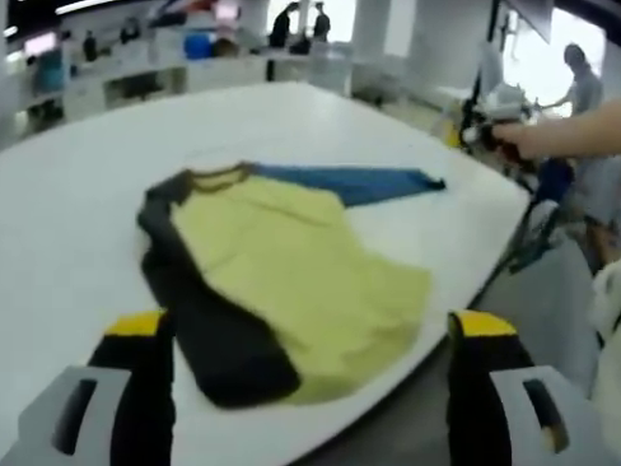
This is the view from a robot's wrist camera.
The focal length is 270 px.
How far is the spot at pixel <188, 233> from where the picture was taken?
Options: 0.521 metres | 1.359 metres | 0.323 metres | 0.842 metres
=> 0.323 metres
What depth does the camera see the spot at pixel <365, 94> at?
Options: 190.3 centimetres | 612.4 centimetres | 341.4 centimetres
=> 341.4 centimetres
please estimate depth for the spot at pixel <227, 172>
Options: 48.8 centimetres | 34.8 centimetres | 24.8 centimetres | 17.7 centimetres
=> 48.8 centimetres
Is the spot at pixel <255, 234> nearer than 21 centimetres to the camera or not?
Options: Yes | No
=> No
